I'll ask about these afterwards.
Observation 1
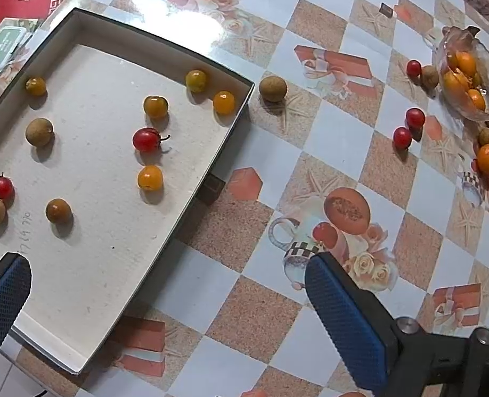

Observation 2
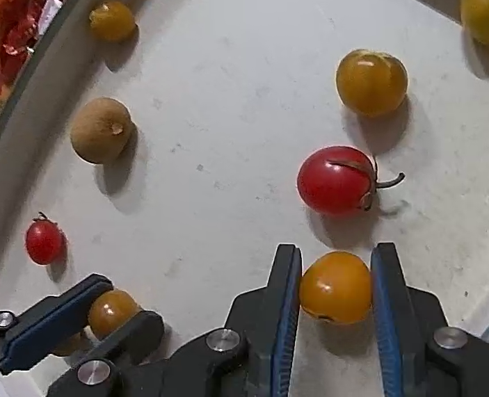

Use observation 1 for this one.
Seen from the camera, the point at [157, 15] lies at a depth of 317 mm.
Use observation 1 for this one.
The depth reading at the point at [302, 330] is 283 mm.
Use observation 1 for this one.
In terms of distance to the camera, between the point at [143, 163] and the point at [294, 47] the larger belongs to the point at [294, 47].
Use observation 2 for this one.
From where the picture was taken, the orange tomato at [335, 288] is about 117 mm away.
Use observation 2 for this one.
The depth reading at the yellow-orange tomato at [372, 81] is 120 mm.
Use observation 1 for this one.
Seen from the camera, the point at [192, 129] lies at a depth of 296 mm.
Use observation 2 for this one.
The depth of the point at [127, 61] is 193 mm.
